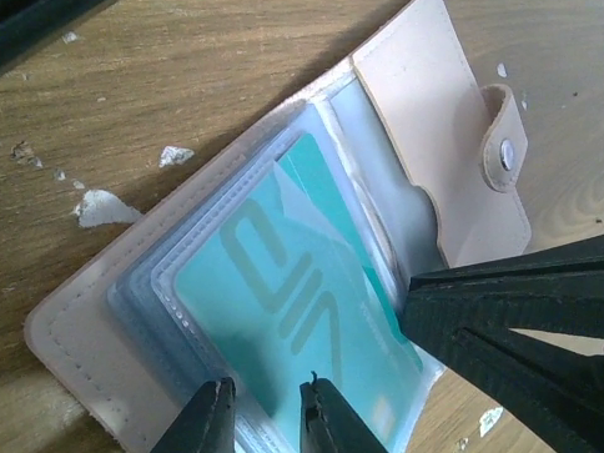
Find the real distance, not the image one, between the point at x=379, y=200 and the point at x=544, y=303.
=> 1.9 inches
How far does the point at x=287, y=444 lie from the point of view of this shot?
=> 4.0 inches
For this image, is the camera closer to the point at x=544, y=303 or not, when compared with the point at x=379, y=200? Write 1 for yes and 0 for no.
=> 1
